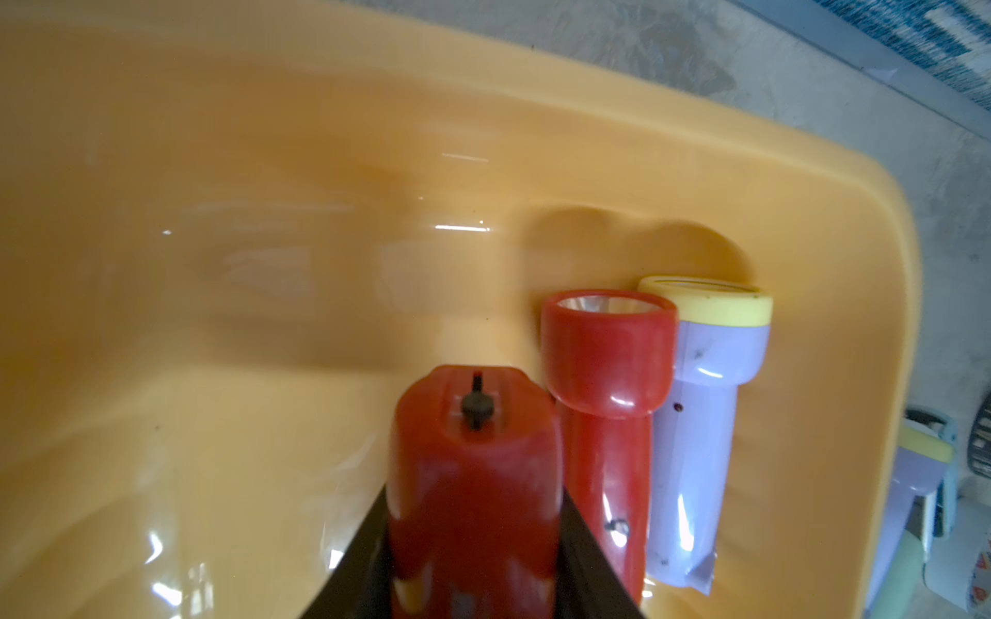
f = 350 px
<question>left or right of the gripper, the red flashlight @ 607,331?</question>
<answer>right</answer>
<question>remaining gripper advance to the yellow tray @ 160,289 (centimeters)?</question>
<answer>approx. 2 cm</answer>
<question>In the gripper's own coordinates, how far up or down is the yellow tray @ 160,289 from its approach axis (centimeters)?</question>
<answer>up: 5 cm</answer>
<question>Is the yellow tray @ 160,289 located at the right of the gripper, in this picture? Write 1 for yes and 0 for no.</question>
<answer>0</answer>
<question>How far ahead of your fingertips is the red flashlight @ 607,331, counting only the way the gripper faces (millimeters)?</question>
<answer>approx. 25 mm</answer>
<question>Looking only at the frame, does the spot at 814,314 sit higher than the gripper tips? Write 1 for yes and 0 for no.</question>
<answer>1</answer>
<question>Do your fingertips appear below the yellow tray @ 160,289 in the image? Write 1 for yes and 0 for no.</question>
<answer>1</answer>
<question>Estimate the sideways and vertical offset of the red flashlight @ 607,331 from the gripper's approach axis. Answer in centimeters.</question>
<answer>right: 4 cm, up: 3 cm</answer>
